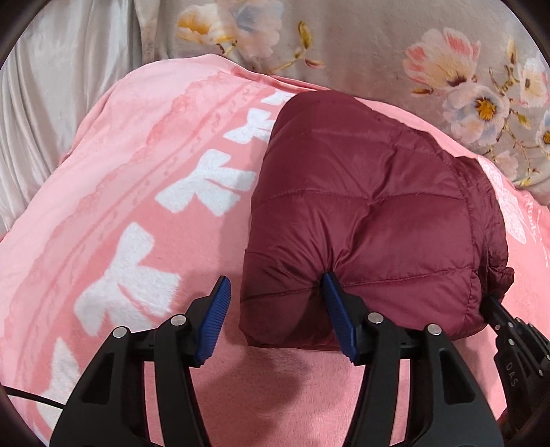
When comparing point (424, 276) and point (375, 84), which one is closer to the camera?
point (424, 276)

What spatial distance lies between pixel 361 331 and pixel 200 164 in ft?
0.844

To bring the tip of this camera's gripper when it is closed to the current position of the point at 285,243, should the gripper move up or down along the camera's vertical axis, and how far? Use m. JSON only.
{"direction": "up", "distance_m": 0.023}

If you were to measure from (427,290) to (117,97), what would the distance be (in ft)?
1.871

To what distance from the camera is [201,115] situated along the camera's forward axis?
12.39 inches

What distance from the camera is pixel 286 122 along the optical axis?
0.645ft

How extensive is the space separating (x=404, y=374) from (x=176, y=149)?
1.262ft

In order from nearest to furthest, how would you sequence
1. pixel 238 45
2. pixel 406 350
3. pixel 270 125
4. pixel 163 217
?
pixel 406 350
pixel 163 217
pixel 270 125
pixel 238 45

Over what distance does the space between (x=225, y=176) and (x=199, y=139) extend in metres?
0.109

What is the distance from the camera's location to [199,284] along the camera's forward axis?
0.516 feet

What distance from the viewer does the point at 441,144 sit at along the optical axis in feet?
1.096

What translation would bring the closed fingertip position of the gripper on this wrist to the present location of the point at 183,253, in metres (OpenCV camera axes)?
(-0.081, -0.007, 0.043)

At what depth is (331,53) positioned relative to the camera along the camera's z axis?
1.115ft

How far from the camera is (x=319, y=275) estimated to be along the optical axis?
0.111 m

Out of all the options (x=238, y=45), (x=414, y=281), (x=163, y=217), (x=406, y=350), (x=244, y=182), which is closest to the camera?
(x=406, y=350)

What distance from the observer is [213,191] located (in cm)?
22.7

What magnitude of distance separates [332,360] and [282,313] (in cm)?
6.5

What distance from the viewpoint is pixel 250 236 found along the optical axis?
0.139 meters

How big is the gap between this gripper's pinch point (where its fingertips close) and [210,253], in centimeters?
7.4

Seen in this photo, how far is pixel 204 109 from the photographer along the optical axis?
32.0cm

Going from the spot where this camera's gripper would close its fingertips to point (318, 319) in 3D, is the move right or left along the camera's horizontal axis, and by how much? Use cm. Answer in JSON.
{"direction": "right", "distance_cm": 2.4}

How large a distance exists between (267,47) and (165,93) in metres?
0.259

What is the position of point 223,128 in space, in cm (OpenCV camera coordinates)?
(-8.5, -15.5, 31.7)

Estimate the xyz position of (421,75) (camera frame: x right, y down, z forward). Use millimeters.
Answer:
(321, -323, 290)

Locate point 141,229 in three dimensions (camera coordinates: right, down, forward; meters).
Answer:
(-0.136, 0.007, 0.183)

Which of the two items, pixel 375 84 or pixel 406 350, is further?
pixel 375 84

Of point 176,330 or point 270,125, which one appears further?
point 270,125
